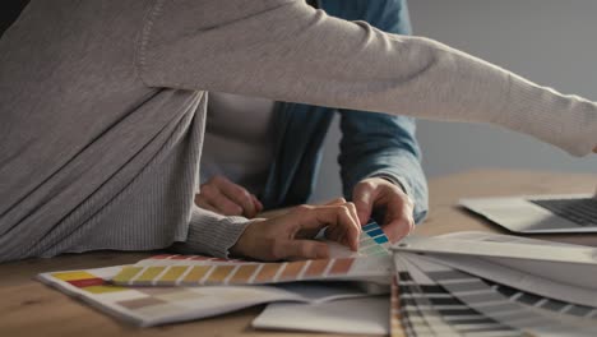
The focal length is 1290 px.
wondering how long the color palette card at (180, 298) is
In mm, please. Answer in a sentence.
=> From one end to the other, the color palette card at (180, 298) is roughly 350 mm.
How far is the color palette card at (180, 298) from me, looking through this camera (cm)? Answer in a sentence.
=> Seen from the camera, the color palette card at (180, 298) lies at a depth of 138 cm.
